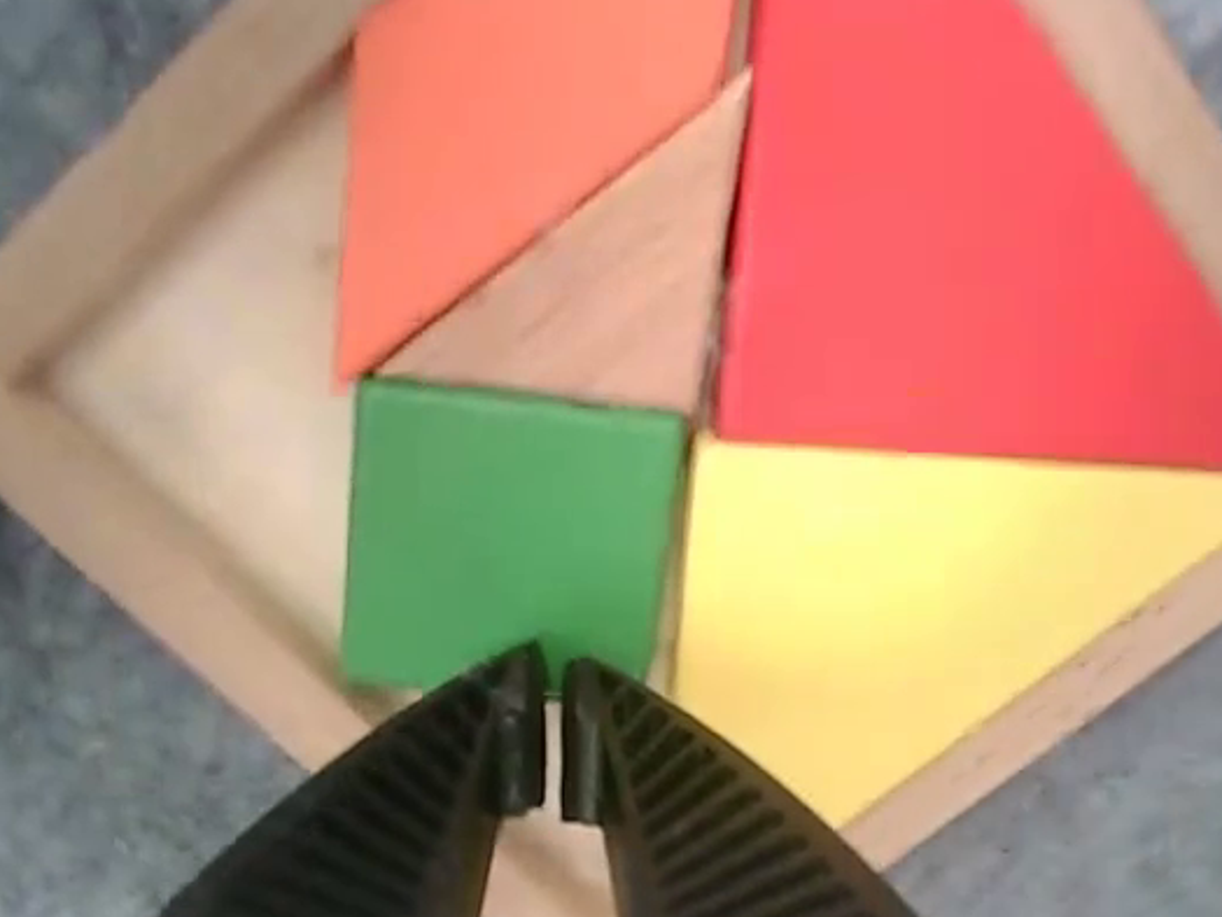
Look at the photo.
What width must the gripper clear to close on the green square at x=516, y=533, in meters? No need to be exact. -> roughly 0.04 m
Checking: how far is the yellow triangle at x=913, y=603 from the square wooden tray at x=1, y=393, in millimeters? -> About 102 mm apart.
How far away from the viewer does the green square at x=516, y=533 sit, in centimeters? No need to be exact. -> The green square at x=516, y=533 sits about 12 cm away.
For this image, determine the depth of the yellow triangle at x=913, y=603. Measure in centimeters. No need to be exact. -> About 12 cm from the camera.
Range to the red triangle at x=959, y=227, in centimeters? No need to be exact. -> About 11 cm from the camera.
